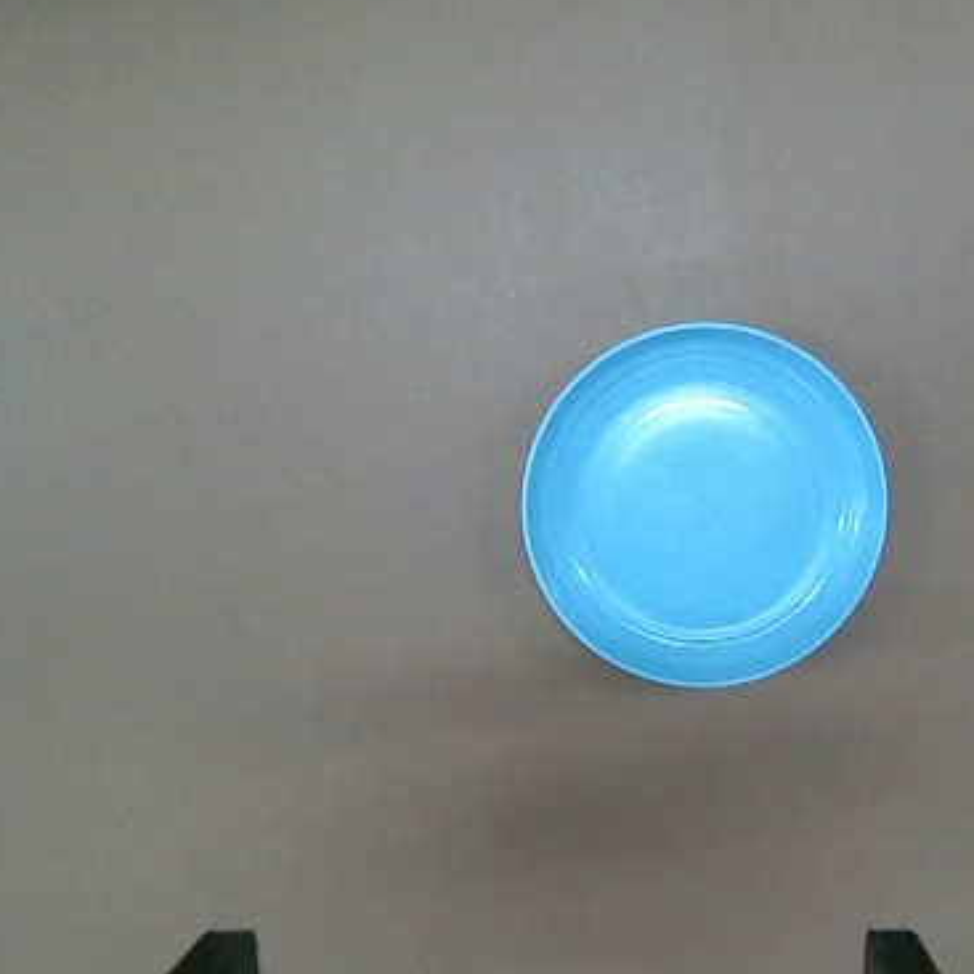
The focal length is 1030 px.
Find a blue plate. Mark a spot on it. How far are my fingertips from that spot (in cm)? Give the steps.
Where the fingertips would meet: at (564, 952), depth ~ 16.4 cm
Blue plate: at (707, 473), depth ~ 57.1 cm
Forward = object depth - fingertip depth = 57.1 - 16.4 = 40.7 cm
Right of the fingertips ~ 5.3 cm
Down from the fingertips ~ -11.2 cm
Total distance = sqrt(forward**2 + right**2 + down**2) = sqrt(40.7**2 + 5.3**2 + (-11.2)**2) = 42.5 cm
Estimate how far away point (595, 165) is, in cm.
55.3
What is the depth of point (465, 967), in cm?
61.8
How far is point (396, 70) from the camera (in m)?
0.545
